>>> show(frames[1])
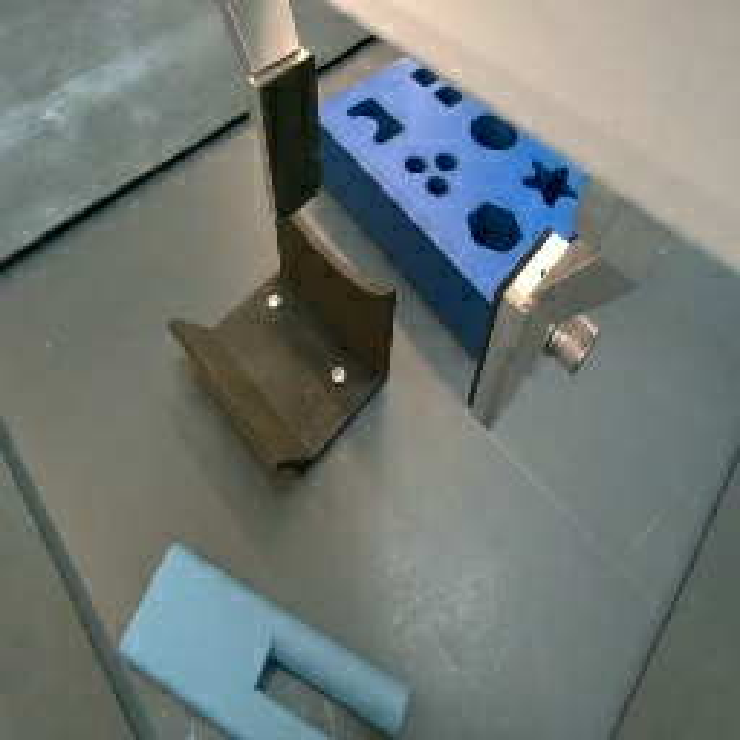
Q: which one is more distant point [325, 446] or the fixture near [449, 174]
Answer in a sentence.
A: Of point [325, 446] and the fixture near [449, 174], the more remote from the camera is the fixture near [449, 174].
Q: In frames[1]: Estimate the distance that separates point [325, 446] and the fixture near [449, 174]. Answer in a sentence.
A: Between point [325, 446] and the fixture near [449, 174], the distance is 20 centimeters.
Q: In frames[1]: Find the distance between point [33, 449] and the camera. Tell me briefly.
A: The photo places point [33, 449] at a depth of 31 centimeters.
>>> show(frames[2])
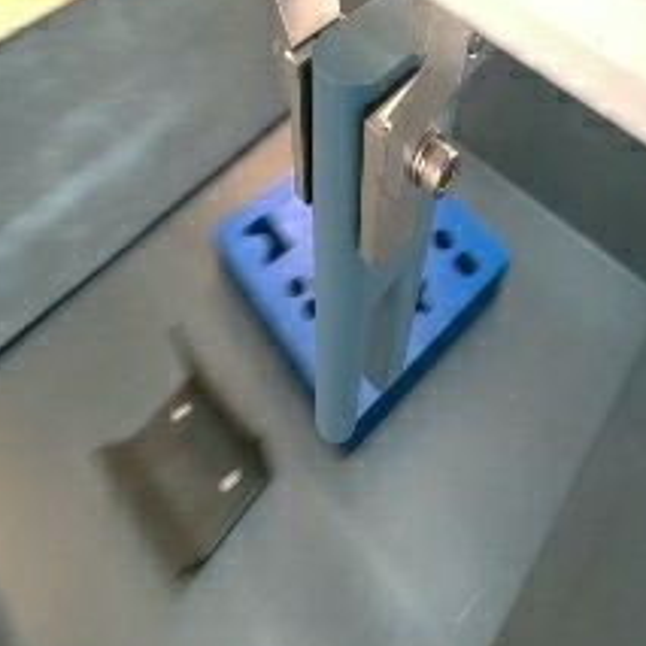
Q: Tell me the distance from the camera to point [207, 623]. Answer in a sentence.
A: From the viewpoint of this photo, point [207, 623] is 40 centimeters away.
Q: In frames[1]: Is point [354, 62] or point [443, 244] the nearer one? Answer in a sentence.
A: When point [354, 62] and point [443, 244] are compared by distance to the camera, the closer is point [443, 244].
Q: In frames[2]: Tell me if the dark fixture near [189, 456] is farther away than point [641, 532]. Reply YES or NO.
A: YES.
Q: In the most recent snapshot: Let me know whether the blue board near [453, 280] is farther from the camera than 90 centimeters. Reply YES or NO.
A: NO.
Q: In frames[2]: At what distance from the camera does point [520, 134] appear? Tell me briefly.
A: The camera's distance to point [520, 134] comes out to 57 centimeters.
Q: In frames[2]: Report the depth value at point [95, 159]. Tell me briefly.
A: The range from the camera to point [95, 159] is 55 centimeters.
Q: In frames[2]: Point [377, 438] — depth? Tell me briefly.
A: The camera sees point [377, 438] at a depth of 46 centimeters.
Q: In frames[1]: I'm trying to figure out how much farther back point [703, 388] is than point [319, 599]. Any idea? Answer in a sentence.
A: The additional distance from the camera to point [703, 388], beyond point [319, 599], is 7 centimeters.
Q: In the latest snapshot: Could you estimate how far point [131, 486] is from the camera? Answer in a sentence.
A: The estimated depth of point [131, 486] from the camera is 42 centimeters.
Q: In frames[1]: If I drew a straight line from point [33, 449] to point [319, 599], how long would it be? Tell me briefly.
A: Straight-line distance, point [33, 449] to point [319, 599]: 22 centimeters.
